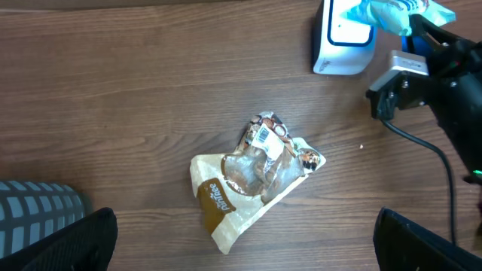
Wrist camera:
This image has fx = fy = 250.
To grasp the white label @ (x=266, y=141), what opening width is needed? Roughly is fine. The white label @ (x=266, y=141): about 3 cm.
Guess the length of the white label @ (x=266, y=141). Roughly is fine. close to 5 cm
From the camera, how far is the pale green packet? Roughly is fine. Close to 31 cm.
